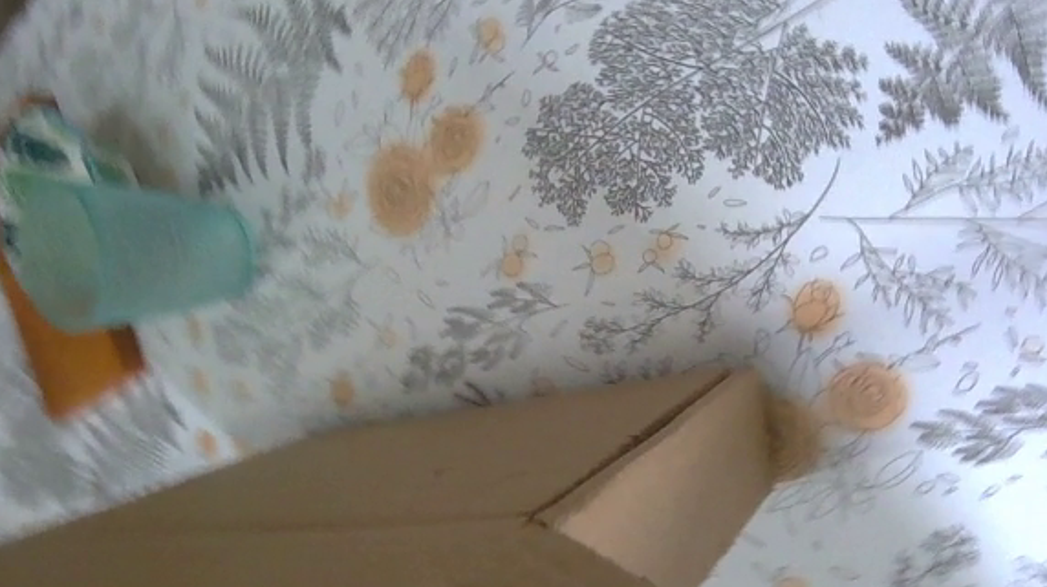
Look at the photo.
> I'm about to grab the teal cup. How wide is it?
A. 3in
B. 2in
A. 3in
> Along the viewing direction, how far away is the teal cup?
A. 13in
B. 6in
A. 13in
